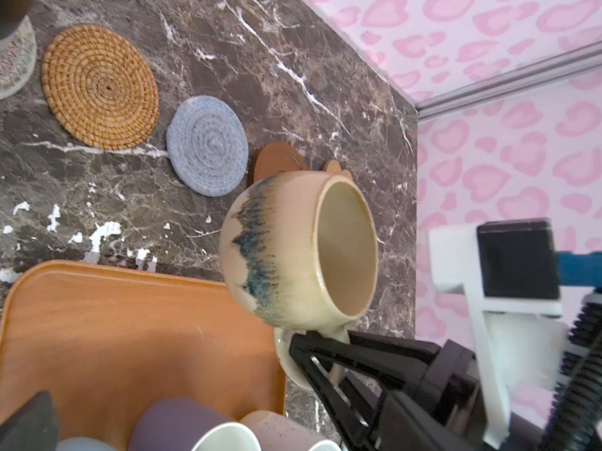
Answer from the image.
(1) Can you tell how far pixel column 264, row 71 is from the camera (centimetres)? Roughly is fine. Digits only.
Solution: 45
(2) Is the camera closer to pixel column 245, row 407 than to pixel column 524, row 355? Yes or no?
Solution: No
(3) pixel column 84, row 152 further from lens than pixel column 332, row 342
Yes or no?
Solution: Yes
